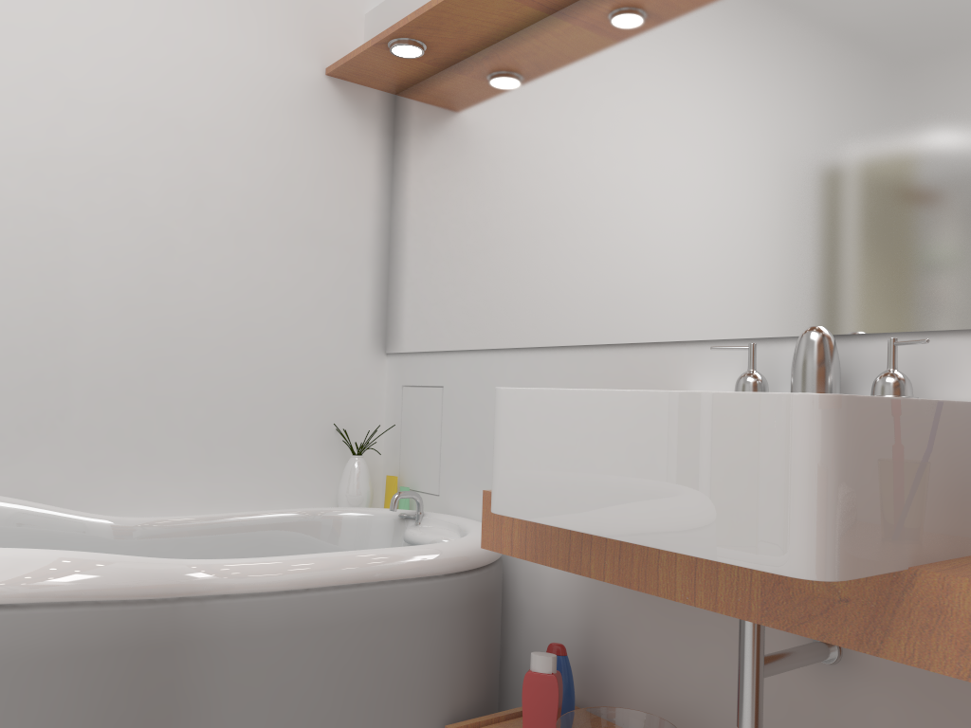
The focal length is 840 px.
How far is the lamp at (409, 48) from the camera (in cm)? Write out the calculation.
Edge pixels: (388, 47), (426, 47)
Physical size ≈ 11.2 cm
Size in the image = 426 − 388 = 38 px
Distance from the camera = focal length × physical size ÷ size in the image = 840 × 11.2 ÷ 38 = 247.6 cm
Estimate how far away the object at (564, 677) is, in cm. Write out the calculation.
Edge pixels: (555, 642), (568, 712)
Physical size ≈ 16.1 cm
Size in the image = √((568 − 555)² + (712 − 642)²) = 71 px
Distance from the camera = focal length × physical size ÷ size in the image = 840 × 16.1 ÷ 71 = 190.5 cm
